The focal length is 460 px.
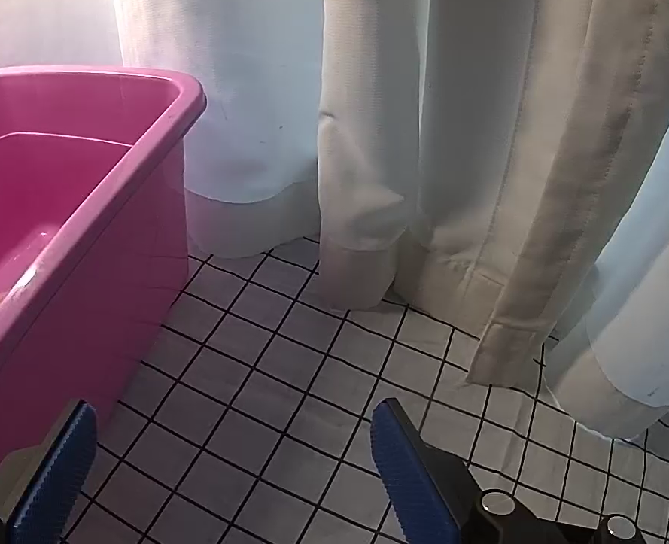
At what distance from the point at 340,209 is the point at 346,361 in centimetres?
12.3

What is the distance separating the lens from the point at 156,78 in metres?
0.295

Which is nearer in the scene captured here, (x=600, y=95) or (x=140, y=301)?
(x=600, y=95)

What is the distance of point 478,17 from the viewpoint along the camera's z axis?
9.24 inches

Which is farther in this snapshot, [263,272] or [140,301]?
[263,272]

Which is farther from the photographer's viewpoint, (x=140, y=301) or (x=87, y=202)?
(x=140, y=301)

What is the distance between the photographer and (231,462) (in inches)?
12.15

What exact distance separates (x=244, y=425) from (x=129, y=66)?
1.003 feet

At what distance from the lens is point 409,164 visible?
0.319m

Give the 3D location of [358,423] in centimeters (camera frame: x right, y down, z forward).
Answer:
(2.1, 11.4, 34.2)

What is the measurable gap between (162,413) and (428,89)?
0.300 meters

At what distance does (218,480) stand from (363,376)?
0.458 ft

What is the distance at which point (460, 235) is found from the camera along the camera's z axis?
13.74 inches

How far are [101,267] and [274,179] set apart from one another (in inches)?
7.42

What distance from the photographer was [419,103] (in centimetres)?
28.8

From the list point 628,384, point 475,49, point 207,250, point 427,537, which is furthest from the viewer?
point 207,250

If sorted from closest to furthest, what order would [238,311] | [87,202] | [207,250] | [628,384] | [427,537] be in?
[427,537], [87,202], [628,384], [238,311], [207,250]

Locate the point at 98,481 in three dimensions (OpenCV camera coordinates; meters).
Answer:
(-0.165, 0.154, 0.280)

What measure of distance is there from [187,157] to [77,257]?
0.198 m

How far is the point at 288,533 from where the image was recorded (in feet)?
0.920

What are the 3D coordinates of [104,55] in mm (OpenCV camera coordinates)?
(-216, -221, 385)

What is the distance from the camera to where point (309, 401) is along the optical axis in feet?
1.146

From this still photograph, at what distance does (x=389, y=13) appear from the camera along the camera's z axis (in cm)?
23.5
